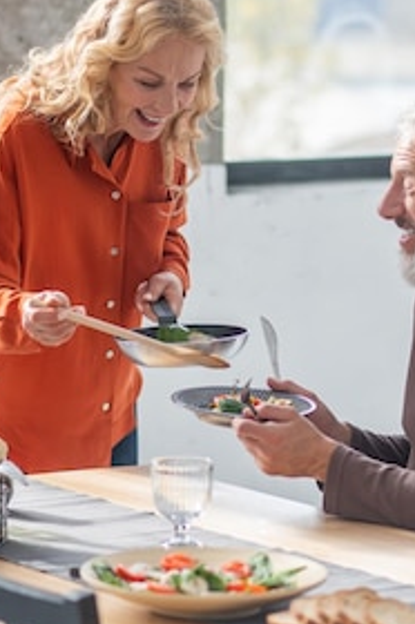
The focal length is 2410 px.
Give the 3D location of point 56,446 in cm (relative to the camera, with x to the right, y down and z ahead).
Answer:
(-23, 21, 369)

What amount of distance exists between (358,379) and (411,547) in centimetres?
221

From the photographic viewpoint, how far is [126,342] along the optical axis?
3356 millimetres

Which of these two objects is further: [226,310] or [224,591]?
[226,310]

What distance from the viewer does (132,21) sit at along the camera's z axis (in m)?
3.55

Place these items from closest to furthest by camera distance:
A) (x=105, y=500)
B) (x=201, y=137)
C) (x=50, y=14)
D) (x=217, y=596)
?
(x=217, y=596), (x=105, y=500), (x=201, y=137), (x=50, y=14)

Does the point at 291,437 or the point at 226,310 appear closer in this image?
the point at 291,437

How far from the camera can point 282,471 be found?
298 centimetres

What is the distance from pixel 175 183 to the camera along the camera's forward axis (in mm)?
3796

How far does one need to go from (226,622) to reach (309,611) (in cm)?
11

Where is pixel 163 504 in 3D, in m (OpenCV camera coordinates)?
(-0.05, 0.22, 2.82)

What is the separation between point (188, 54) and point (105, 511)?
2.61ft

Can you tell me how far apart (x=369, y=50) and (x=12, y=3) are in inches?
39.6

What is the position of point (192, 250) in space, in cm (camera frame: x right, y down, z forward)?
(-3, -12, 484)

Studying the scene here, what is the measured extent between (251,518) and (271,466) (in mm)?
142

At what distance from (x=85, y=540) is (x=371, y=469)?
1.19 feet

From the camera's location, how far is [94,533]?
117 inches

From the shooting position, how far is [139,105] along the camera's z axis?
11.8ft

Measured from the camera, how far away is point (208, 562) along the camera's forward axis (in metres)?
2.73

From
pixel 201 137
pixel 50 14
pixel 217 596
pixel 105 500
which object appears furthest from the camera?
pixel 50 14

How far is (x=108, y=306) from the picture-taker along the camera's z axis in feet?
12.2

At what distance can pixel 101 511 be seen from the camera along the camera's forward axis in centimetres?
312

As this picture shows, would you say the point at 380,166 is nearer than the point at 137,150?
No
